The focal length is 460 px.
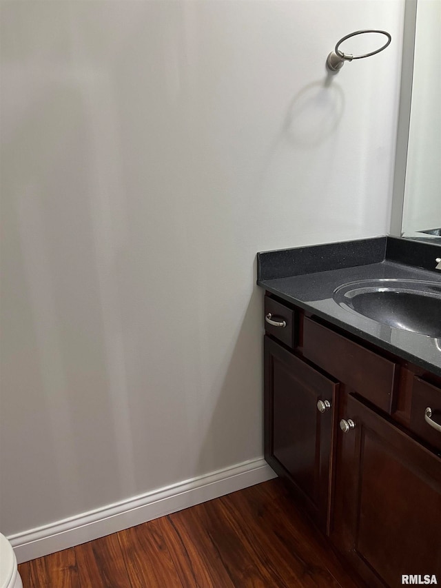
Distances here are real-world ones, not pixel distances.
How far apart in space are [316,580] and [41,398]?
3.43ft

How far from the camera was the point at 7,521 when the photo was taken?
152 cm

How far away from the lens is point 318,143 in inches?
64.3

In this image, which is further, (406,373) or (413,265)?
(413,265)

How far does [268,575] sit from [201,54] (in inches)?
64.9

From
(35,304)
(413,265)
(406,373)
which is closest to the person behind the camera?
(406,373)

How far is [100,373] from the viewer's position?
60.2 inches

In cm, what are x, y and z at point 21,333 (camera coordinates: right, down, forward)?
(-60, 12, 139)

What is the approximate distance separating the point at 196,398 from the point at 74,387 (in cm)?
44

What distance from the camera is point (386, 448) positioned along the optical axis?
1170 mm

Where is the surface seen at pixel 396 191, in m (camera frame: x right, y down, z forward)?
(0.69, -0.40, 1.81)

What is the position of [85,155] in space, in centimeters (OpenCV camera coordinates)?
(-39, -40, 134)

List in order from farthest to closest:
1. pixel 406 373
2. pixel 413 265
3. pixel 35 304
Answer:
pixel 413 265, pixel 35 304, pixel 406 373

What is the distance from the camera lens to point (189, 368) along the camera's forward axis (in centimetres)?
166

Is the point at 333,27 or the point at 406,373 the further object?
the point at 333,27

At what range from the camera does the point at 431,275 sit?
165 cm

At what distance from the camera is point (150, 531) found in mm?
1678

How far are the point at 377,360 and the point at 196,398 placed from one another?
2.50 feet

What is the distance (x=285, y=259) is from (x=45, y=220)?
2.70ft

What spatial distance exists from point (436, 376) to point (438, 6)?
1.33 meters

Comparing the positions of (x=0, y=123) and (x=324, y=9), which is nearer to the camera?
(x=0, y=123)

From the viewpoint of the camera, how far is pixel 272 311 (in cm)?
163

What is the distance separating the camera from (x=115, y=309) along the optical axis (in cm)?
149
